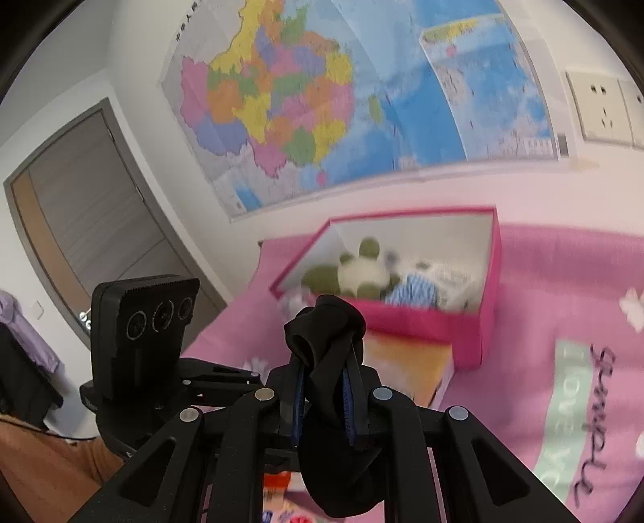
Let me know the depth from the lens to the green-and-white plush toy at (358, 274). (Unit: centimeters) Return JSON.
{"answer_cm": 31.3}
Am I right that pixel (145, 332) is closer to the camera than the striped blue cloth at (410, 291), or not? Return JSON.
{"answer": true}
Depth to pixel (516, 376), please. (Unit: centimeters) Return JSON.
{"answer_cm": 17.7}
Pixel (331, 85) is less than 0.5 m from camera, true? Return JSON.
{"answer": true}
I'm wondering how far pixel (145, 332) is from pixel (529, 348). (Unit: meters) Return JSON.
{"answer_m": 0.333}
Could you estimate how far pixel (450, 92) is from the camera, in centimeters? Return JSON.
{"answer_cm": 20.9}
